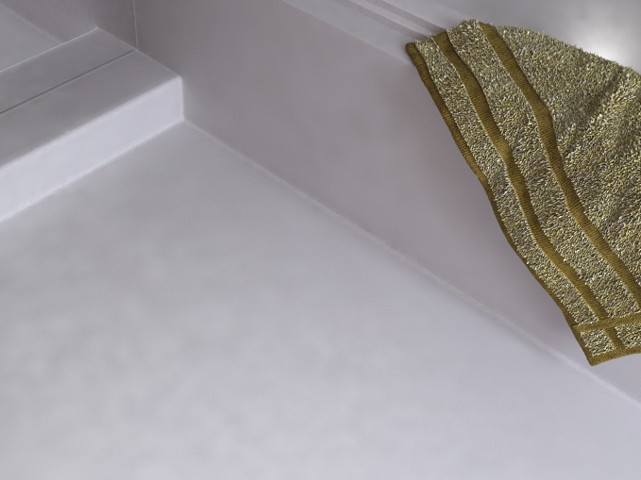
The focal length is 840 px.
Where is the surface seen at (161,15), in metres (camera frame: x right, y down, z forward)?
(-0.37, -0.53, 1.96)

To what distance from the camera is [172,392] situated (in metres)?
1.52

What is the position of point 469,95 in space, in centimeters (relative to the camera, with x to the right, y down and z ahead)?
(26, -25, 146)

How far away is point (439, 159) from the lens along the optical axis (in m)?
1.61

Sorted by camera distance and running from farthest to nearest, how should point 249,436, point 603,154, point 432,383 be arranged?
point 432,383 → point 249,436 → point 603,154

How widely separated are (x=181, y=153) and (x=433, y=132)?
2.30 ft

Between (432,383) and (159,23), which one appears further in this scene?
(159,23)

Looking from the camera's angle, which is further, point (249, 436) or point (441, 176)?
point (441, 176)

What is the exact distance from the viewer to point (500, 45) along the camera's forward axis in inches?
59.3

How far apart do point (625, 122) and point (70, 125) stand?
1161mm

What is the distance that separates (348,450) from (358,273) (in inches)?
16.9

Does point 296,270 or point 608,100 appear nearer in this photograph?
point 608,100

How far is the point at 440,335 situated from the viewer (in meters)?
1.67

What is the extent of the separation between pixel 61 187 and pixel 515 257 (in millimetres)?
1017

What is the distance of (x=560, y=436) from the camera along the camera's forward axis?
1520mm

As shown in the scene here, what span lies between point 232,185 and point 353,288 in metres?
0.41

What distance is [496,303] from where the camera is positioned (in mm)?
1704

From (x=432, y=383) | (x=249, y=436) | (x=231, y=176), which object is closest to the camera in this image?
(x=249, y=436)

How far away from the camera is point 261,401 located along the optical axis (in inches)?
59.9

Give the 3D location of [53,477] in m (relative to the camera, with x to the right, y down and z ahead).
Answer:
(-0.45, 0.40, 1.38)

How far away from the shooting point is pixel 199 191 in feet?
6.31

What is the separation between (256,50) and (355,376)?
73 cm

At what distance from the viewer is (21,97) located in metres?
1.89
